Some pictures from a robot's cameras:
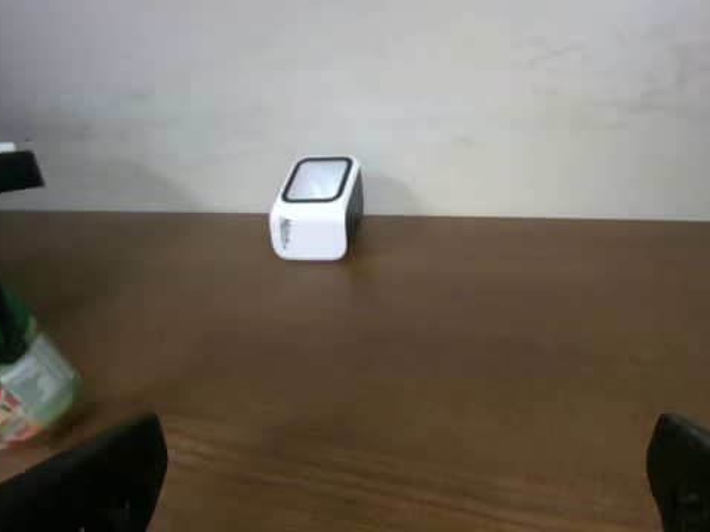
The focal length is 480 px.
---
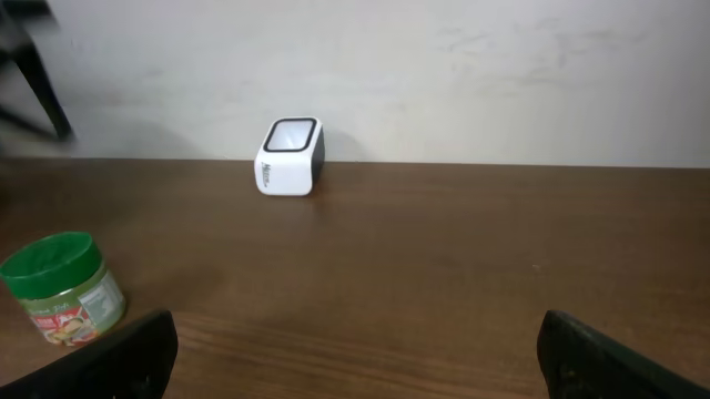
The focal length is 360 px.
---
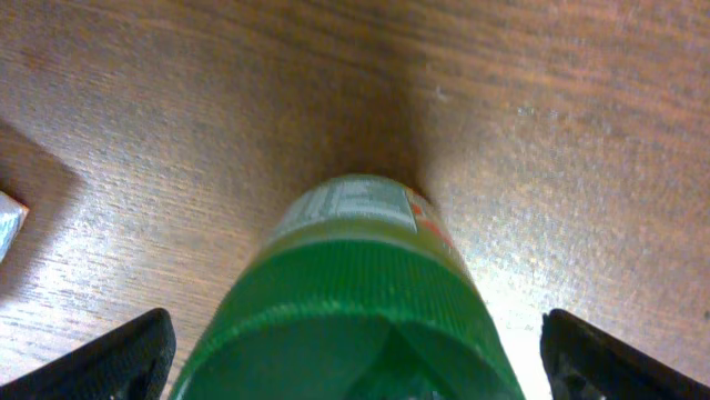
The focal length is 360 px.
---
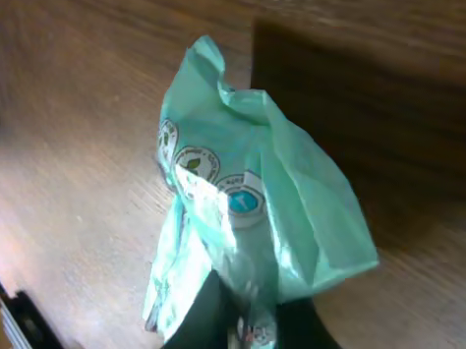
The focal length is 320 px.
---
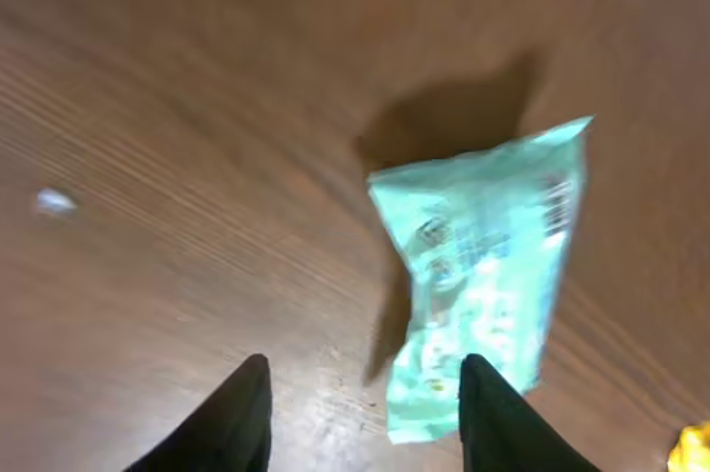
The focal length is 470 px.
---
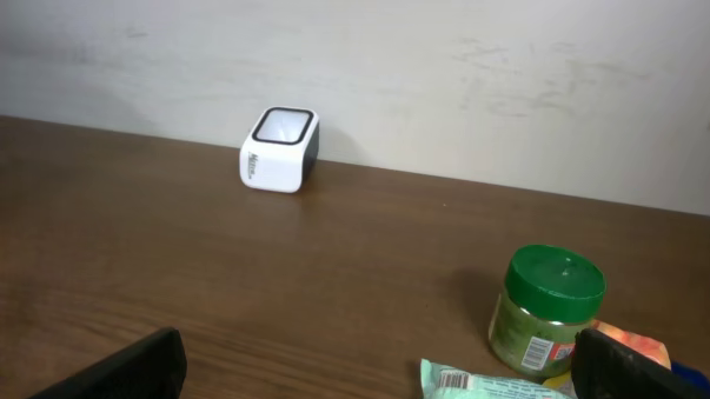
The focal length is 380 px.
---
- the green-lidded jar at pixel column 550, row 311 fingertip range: 8 in
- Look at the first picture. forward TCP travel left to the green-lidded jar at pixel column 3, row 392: 6 in
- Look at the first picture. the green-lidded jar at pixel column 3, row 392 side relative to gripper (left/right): left
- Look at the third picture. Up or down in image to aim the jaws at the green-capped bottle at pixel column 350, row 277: up
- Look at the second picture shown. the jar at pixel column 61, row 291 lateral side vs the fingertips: left
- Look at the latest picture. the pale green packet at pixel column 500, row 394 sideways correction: right: 3 in
